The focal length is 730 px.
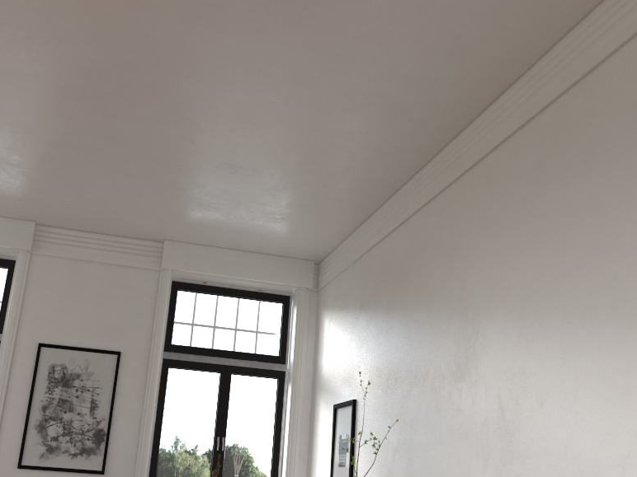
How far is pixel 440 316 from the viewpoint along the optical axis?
5496mm

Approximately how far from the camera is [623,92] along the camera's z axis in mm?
3812

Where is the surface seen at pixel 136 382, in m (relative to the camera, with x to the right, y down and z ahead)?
(-2.02, 1.61, 8.02)

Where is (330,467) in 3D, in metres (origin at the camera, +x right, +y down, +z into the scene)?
(0.12, 2.37, 7.49)

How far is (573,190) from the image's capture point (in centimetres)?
409

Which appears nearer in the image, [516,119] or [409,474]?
[516,119]

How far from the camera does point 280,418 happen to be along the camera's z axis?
28.2 feet

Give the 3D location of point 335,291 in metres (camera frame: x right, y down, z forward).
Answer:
(0.19, 0.60, 8.24)

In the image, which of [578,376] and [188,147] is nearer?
[578,376]

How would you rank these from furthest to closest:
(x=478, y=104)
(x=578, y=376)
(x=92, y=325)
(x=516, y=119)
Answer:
(x=92, y=325) → (x=478, y=104) → (x=516, y=119) → (x=578, y=376)

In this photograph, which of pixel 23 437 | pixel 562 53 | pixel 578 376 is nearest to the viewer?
pixel 578 376

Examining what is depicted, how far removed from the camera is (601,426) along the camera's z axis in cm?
357

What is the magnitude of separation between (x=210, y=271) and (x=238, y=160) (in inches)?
99.4

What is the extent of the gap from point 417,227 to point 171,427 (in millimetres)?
3962

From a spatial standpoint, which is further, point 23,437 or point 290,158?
point 23,437

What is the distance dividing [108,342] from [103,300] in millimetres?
485

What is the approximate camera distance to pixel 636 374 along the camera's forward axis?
3389mm

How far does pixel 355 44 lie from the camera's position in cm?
457

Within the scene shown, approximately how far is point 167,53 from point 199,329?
4.56 m

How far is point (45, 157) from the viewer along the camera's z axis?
6.43 meters

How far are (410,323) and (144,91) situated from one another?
2775 mm

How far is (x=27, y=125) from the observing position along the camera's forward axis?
230 inches

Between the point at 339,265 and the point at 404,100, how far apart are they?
325 centimetres
